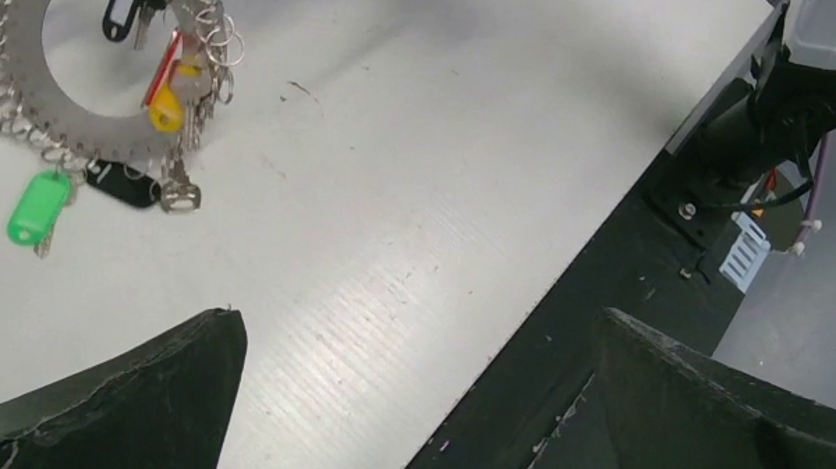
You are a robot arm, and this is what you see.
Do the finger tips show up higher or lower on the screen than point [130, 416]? higher
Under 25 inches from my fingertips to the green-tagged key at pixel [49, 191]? yes
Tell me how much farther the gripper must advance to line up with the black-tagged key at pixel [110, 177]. 7.1 inches
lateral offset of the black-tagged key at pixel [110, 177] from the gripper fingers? left by 7.3 inches
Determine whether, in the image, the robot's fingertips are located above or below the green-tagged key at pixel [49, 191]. below
